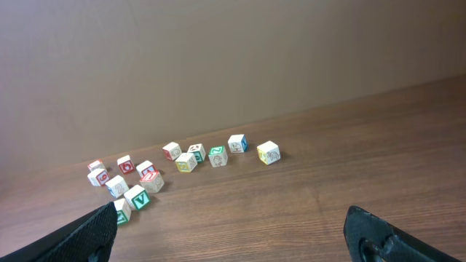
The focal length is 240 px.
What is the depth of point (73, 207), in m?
0.49
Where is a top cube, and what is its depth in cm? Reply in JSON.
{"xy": [237, 141], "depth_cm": 49.7}
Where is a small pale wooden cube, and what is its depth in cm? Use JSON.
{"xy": [117, 185], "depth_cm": 47.4}
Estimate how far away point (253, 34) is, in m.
0.54
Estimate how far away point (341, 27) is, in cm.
52.9
